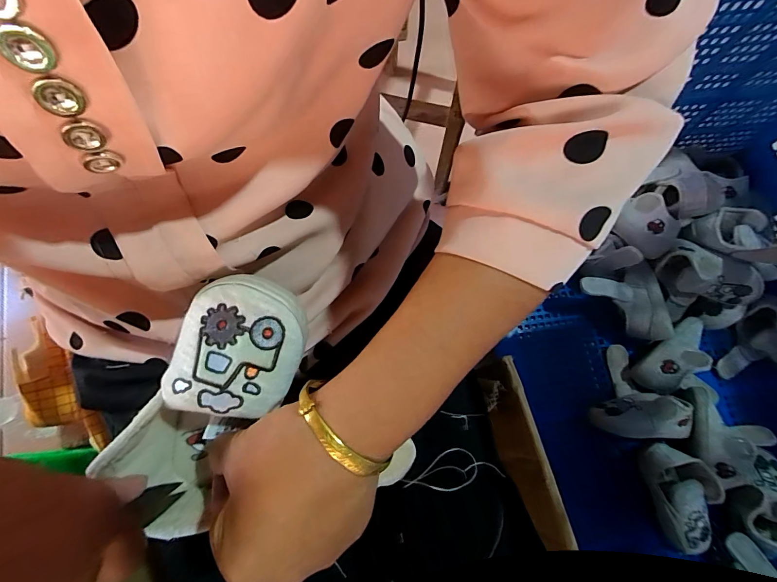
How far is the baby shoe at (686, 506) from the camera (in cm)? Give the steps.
Opposite edges: (659, 442), (700, 555)
True size across the view ~ 18.2 cm
Apparent size = sqrt((700 - 659)**2 + (555 - 442)**2) = 120 px
Focal length ~ 370 px
Distance = focal length * true size / apparent size = 370 * 18.2 / 120 = 56.1 cm
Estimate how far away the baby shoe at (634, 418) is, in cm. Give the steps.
Opposite edges: (588, 415), (692, 415)
True size across the view ~ 16.2 cm
Apparent size = 692 - 588 = 104 px
Distance = focal length * true size / apparent size = 370 * 16.2 / 104 = 57.6 cm
